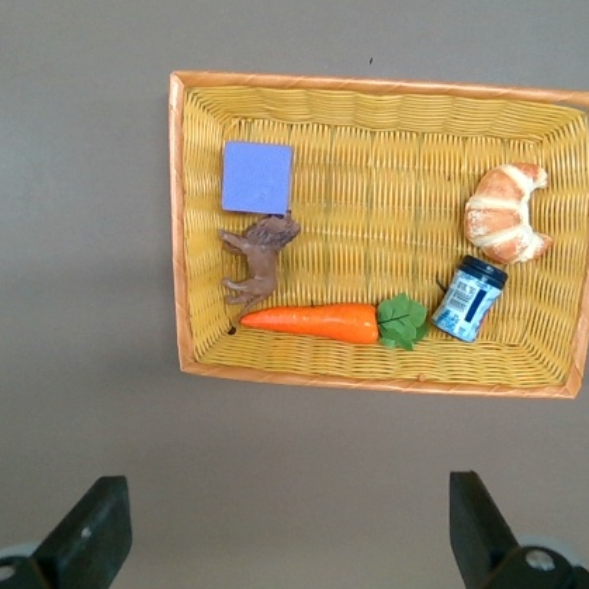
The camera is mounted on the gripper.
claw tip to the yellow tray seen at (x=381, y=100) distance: 0.396 m
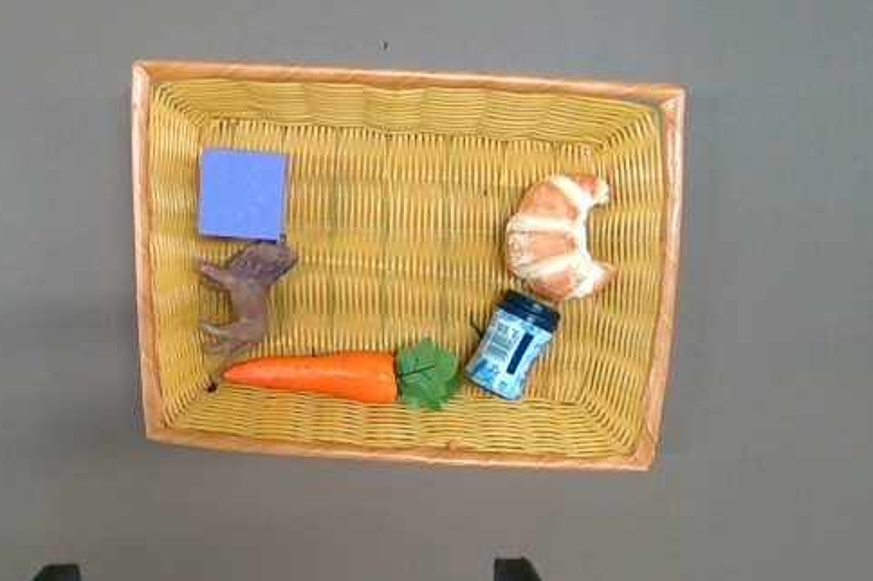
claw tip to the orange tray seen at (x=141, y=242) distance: 0.383 m
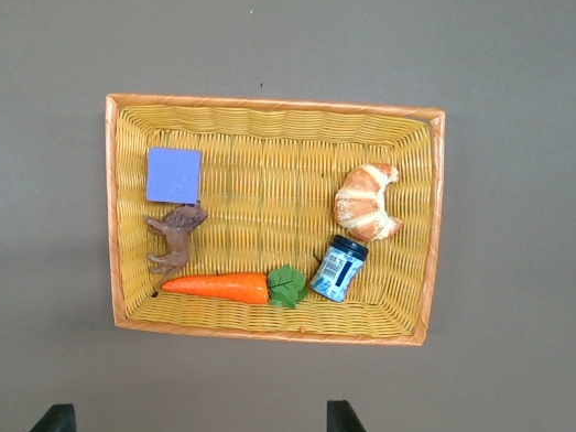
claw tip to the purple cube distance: 0.368 m
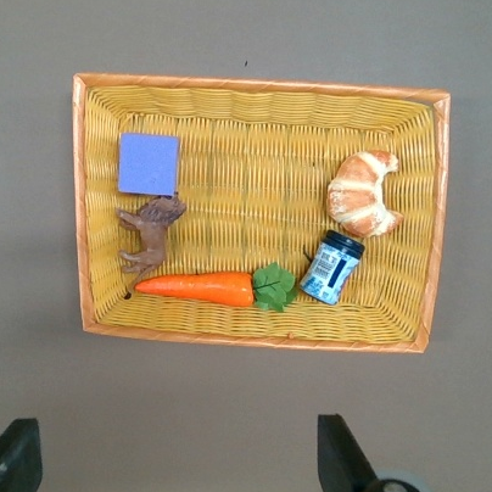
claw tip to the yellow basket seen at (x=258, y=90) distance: 0.392 m
